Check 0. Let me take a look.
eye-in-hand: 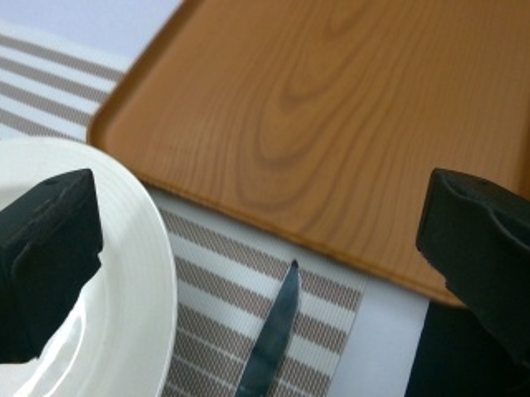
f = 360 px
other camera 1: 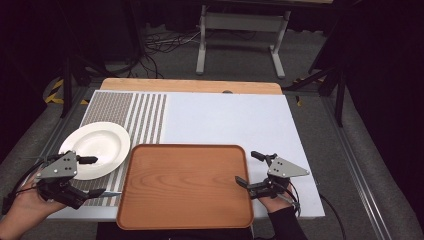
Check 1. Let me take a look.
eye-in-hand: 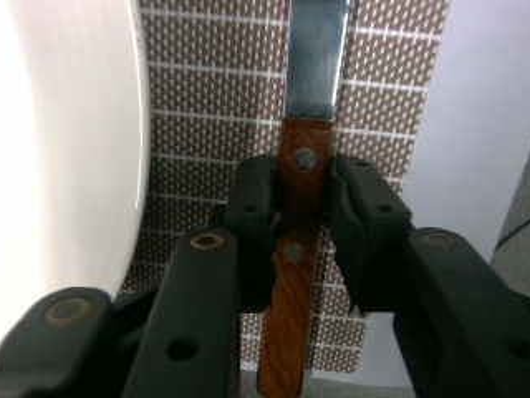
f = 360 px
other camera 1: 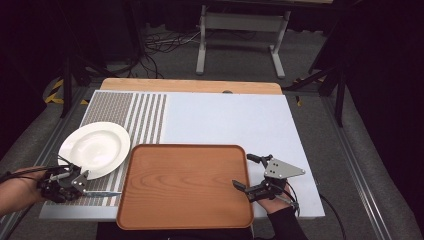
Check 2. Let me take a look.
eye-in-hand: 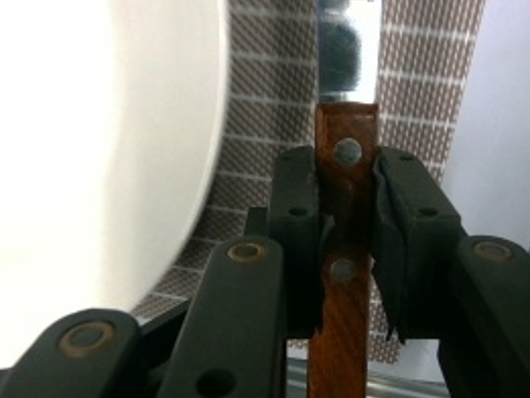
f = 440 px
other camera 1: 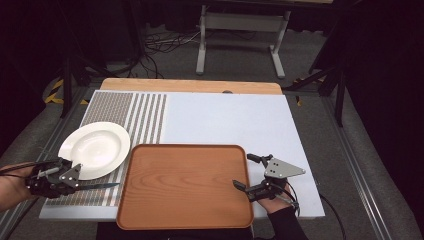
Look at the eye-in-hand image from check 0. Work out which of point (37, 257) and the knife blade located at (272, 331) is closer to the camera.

I'd say point (37, 257).

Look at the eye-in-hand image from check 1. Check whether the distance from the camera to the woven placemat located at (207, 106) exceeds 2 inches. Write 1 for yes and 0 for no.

1

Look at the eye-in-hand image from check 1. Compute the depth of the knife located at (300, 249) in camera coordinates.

Looks like 3.9 inches.

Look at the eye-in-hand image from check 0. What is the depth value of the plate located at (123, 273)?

About 6.9 inches.

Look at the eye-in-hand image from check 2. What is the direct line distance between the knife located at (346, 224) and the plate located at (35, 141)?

Just about 4.5 inches.

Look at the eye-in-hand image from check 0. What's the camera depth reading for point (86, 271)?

It's 3.2 inches away.

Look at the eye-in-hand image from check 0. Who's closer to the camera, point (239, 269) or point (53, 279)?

That would be point (53, 279).

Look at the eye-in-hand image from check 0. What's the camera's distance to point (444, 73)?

10.2 inches or so.

